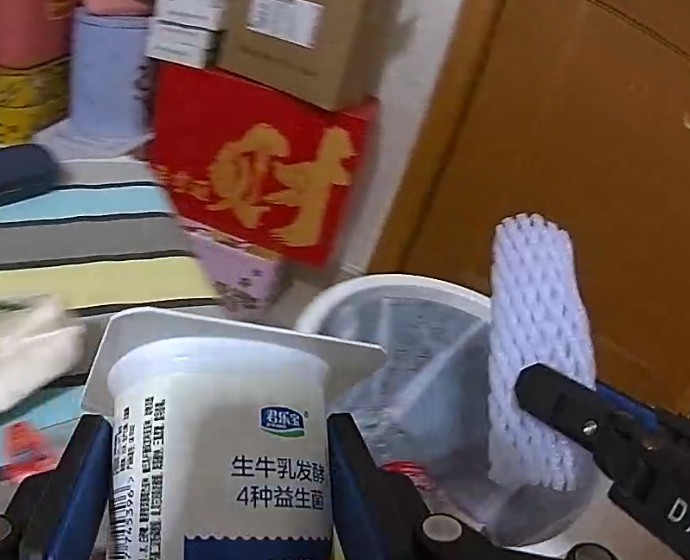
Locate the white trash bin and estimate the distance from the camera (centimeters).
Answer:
[348,297], 37.3 centimeters

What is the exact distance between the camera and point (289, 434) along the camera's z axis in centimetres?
9.7

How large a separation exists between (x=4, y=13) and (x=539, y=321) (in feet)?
3.300

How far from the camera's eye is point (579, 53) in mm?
812

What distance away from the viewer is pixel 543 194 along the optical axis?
37.87 inches

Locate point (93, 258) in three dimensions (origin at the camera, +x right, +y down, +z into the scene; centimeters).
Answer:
(-16.5, -1.5, 32.4)

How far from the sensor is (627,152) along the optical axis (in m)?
0.876

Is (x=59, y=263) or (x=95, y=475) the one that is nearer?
(x=95, y=475)

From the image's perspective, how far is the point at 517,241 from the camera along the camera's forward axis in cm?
21.9

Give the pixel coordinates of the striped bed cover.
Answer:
(54, 280)

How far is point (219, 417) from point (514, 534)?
33.6 centimetres

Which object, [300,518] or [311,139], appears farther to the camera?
[311,139]

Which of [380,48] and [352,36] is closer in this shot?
[352,36]

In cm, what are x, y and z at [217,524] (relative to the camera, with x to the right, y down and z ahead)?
(-2.0, 4.3, 8.4)

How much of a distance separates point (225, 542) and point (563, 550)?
9.63 inches

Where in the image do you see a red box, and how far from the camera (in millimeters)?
[261,168], 929 millimeters

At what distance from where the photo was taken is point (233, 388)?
0.096m

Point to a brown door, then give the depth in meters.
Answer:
(616,98), 0.833 meters

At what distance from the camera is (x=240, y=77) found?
855mm

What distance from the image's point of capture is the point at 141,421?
9.1 centimetres
